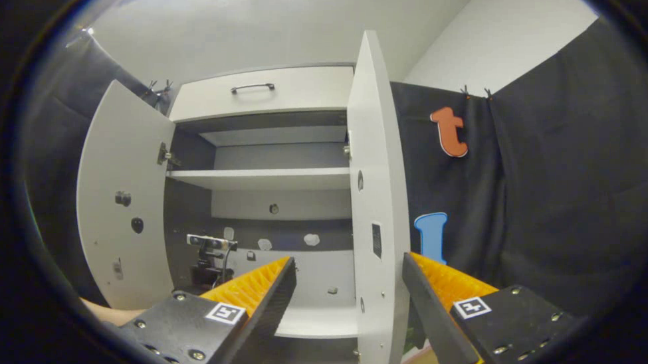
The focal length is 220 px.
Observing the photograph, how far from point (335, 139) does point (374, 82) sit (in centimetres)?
48.6

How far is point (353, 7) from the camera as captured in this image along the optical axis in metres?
1.30

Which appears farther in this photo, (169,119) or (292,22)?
(292,22)

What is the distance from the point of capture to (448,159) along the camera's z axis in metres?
0.82

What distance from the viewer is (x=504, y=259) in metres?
0.70

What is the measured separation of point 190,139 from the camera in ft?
1.77

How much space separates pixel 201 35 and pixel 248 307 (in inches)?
98.08

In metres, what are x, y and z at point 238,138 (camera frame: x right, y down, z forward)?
(-0.277, -0.153, 0.631)

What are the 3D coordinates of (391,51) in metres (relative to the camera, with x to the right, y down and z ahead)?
(0.731, -1.664, 1.886)

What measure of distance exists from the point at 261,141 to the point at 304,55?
1906 mm

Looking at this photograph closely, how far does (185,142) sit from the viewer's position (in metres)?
0.51

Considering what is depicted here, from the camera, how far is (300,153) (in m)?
0.71

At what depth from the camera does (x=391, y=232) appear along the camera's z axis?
16.4 centimetres

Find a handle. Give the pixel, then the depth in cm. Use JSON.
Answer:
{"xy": [252, 87], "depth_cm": 47.2}

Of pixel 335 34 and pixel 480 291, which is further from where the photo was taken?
pixel 335 34

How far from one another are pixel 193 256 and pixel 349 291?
0.53 meters

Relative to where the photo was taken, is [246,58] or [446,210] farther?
[246,58]

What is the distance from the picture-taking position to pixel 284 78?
48.1cm
